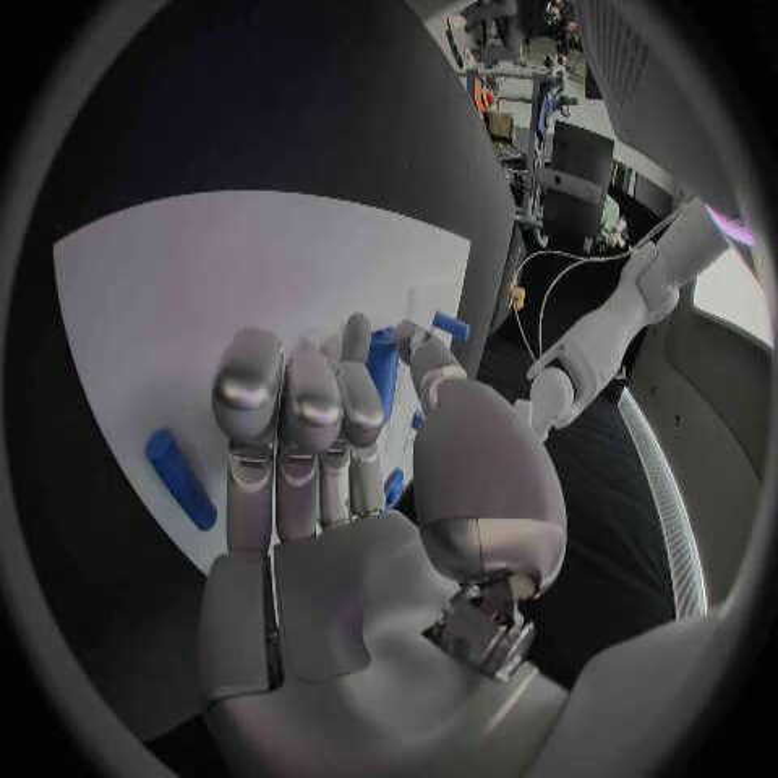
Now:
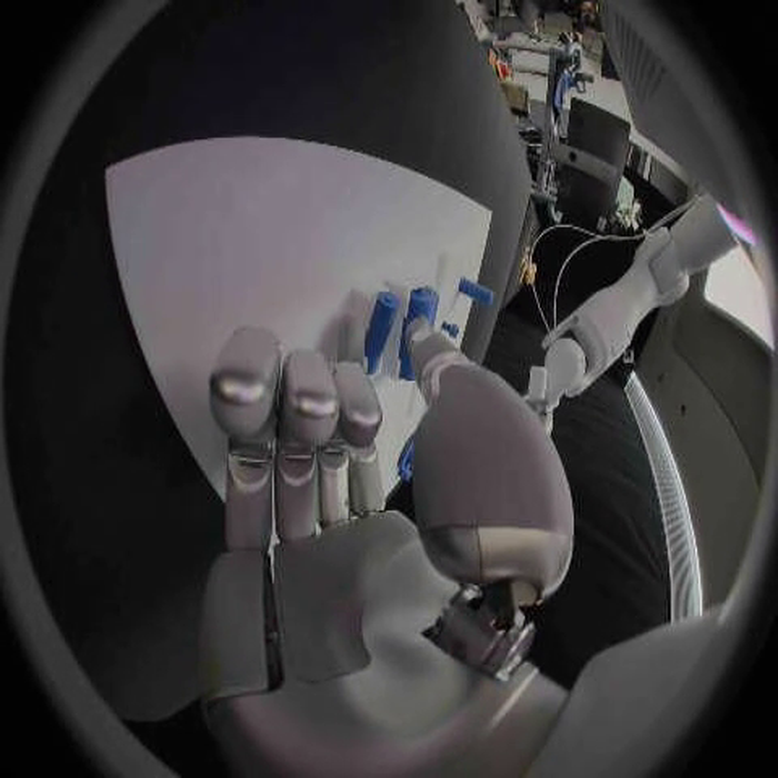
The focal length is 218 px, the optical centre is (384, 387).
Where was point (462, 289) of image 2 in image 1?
[437, 324]
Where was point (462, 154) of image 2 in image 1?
[434, 185]
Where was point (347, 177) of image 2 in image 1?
[296, 219]
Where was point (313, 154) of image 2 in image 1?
[257, 200]
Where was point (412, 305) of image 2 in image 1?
[374, 349]
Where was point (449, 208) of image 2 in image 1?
[420, 241]
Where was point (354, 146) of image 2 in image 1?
[304, 186]
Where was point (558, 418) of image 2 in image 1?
[549, 442]
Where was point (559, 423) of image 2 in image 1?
[551, 447]
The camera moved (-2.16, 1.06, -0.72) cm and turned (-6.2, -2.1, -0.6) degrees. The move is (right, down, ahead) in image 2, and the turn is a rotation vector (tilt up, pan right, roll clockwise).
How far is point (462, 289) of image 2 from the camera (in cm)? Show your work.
Same point in image 1: (437, 324)
Lens distortion: too large to triangulate
Estimated depth ≈ 24.8 cm
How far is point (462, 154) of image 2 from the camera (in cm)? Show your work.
Same point in image 1: (434, 185)
Lens distortion: too large to triangulate
Estimated depth ≈ 16.7 cm
